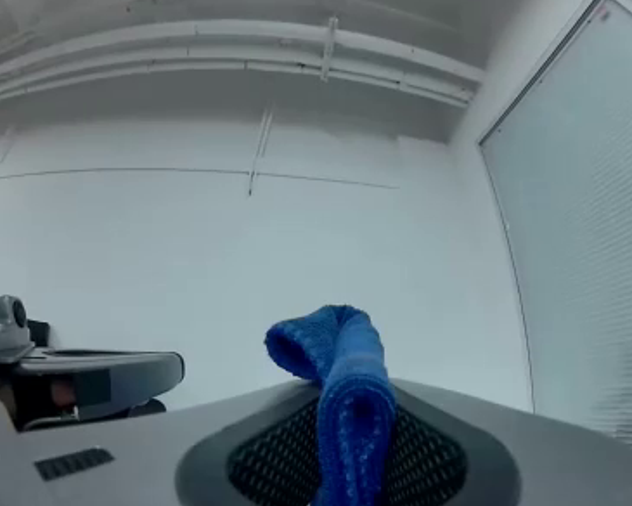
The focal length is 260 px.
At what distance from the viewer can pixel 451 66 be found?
121.7 centimetres

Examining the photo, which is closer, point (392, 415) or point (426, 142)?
point (392, 415)

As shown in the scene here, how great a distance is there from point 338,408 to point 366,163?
1.61 metres

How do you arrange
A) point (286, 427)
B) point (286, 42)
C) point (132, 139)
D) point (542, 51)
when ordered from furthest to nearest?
point (132, 139), point (286, 42), point (542, 51), point (286, 427)

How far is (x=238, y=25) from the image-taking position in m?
1.12

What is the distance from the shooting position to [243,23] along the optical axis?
1.12m

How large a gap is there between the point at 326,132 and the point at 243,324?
4.108 feet

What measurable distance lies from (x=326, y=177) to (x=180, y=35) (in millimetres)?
1173

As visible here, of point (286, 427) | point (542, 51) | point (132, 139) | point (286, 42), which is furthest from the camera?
point (132, 139)

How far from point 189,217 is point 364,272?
94.6cm

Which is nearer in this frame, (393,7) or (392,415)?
(392,415)

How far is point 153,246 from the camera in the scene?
1255mm

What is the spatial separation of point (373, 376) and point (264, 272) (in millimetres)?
1202

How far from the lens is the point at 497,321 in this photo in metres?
1.12

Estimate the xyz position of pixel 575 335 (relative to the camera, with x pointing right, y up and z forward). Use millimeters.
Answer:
(971, -332, 692)

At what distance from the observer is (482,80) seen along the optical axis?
4.086ft

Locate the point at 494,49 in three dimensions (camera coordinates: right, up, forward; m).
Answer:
(1.038, 1.239, 1.103)

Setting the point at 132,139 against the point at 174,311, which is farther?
the point at 132,139

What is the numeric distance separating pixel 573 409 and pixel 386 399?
48.37 inches

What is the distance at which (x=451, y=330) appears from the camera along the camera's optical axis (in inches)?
47.72

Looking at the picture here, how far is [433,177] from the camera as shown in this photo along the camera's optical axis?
5.106 feet

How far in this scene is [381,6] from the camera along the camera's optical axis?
133.9 cm

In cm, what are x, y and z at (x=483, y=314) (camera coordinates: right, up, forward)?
(90.7, -34.8, 123.9)
